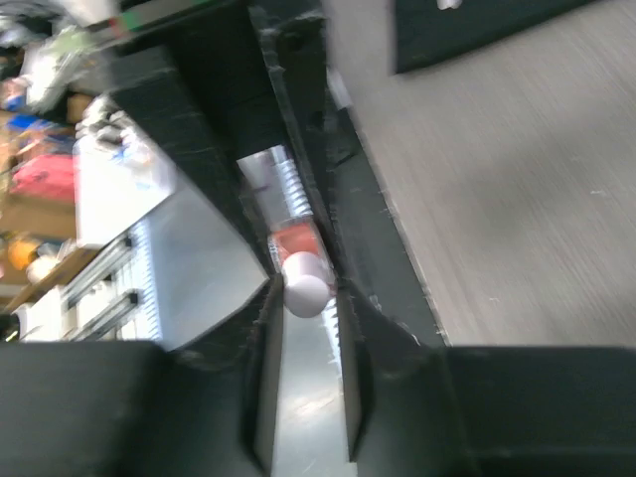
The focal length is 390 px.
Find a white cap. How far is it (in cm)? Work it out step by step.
Pixel: (308, 292)
Edges: (285, 286), (327, 282)
Size in the image = √((327 − 285)² + (286 − 282)²) = 42 px
Physical size ≈ 1.4 cm
Depth = focal length × physical size ÷ size in the image = 390 × 1.4 ÷ 42 = 13.0 cm
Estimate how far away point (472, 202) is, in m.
0.383
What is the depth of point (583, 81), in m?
0.341
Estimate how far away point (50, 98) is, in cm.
116.2
